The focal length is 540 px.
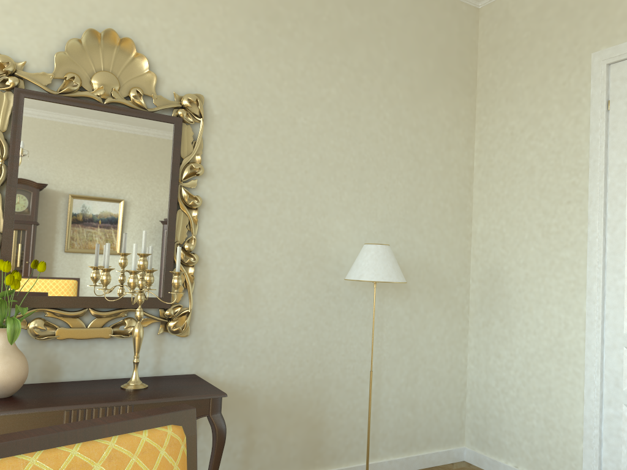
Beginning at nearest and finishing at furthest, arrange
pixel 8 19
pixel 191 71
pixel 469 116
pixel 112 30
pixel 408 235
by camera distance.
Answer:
pixel 8 19
pixel 112 30
pixel 191 71
pixel 408 235
pixel 469 116

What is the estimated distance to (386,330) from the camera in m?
3.74

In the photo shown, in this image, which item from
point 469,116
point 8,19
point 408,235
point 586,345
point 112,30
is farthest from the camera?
point 469,116

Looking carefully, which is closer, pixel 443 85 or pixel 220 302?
pixel 220 302

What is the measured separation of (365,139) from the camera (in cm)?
369

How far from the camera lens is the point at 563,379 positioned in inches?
135

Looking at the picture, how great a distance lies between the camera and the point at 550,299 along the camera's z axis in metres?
3.56

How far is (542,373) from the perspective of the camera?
141 inches

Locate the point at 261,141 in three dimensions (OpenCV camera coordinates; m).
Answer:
(-0.31, -0.57, 3.30)

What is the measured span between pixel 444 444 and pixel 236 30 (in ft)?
10.5

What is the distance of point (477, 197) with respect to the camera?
13.7 ft

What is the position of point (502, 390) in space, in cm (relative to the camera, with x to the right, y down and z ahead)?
(133, 110, 384)

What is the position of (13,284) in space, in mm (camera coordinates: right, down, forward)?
(-1312, 218, 2372)

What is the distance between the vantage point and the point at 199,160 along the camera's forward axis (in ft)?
10.1

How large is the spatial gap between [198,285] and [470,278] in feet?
7.07

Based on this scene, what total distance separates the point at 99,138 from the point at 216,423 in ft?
5.05

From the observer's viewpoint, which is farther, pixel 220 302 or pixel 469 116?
pixel 469 116

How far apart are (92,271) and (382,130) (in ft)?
6.90

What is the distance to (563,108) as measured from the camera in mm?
3575

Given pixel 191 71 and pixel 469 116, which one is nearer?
pixel 191 71

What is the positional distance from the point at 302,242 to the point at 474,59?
2107 mm

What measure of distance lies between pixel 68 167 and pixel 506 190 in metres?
2.89

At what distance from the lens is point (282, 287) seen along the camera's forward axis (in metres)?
3.35
